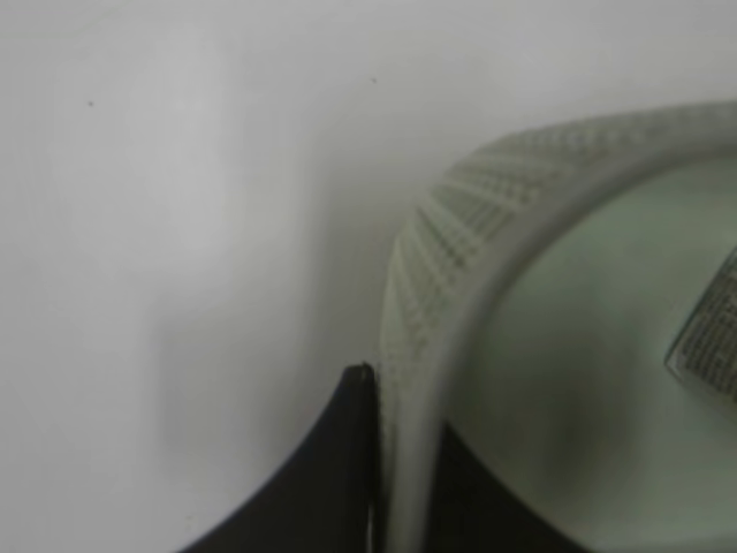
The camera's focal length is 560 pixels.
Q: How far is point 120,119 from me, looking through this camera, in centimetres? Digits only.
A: 18.4
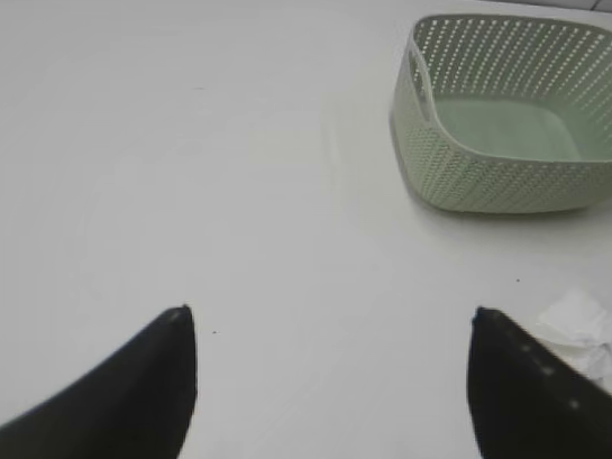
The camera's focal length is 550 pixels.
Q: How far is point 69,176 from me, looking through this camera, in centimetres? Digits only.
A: 41.0
